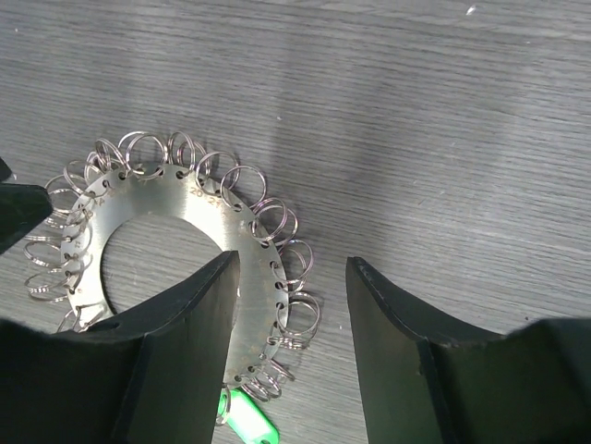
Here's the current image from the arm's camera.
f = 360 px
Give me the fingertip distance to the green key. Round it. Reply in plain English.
5in from the fingertips.
